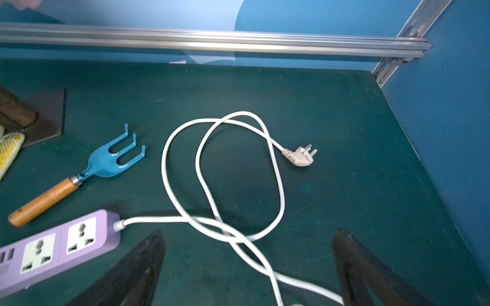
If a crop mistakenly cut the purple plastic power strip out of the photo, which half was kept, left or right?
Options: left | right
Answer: right
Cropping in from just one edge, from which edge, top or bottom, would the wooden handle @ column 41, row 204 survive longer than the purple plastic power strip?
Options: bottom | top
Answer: bottom
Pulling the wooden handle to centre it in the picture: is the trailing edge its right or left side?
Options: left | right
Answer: left
